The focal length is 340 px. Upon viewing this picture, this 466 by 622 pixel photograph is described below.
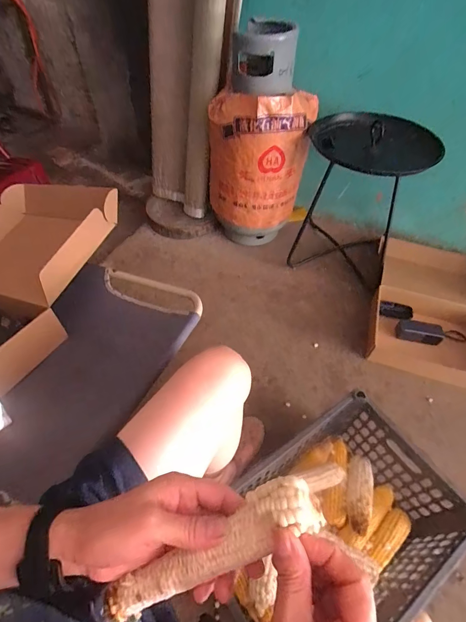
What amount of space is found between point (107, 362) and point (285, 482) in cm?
49.0

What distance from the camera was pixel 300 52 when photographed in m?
1.282

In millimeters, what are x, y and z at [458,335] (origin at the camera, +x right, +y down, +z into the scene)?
(733, 80, 1097)

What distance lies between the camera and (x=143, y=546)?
0.794 ft

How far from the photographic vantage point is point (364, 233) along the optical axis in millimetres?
1456

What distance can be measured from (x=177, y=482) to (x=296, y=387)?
2.451 feet

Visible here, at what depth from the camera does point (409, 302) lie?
3.801 feet

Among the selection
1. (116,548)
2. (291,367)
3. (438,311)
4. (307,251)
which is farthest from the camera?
(307,251)

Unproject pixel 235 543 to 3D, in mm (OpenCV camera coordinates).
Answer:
(2, 174, 252)

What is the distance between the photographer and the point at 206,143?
48.81 inches

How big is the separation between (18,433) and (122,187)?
1743 mm

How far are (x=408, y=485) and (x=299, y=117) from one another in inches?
39.33

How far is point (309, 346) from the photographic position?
106.9 centimetres

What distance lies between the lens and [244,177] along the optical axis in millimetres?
1105

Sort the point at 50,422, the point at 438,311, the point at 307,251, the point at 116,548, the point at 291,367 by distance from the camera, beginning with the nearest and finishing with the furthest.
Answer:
the point at 116,548 < the point at 50,422 < the point at 291,367 < the point at 438,311 < the point at 307,251

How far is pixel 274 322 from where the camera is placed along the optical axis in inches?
44.47

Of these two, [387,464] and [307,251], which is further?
[307,251]

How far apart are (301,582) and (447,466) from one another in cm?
88.0

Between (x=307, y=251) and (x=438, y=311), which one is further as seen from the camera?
(x=307, y=251)

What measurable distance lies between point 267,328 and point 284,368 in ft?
0.505

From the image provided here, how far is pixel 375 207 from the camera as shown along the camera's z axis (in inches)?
56.72

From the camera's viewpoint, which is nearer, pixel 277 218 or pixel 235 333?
pixel 235 333

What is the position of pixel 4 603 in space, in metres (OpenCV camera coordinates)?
(-0.185, 0.236, 0.272)
